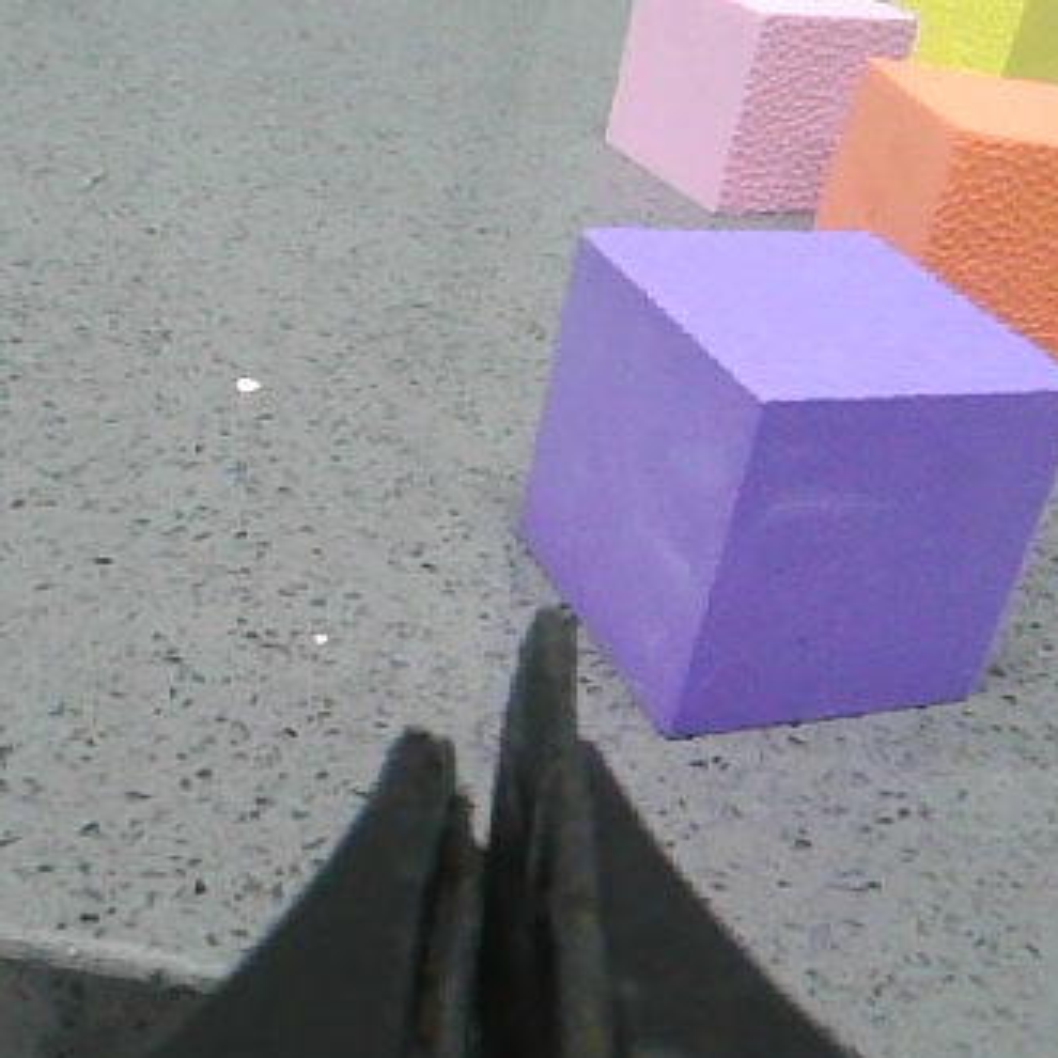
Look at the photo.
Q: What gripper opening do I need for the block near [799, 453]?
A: about 8.2 centimeters
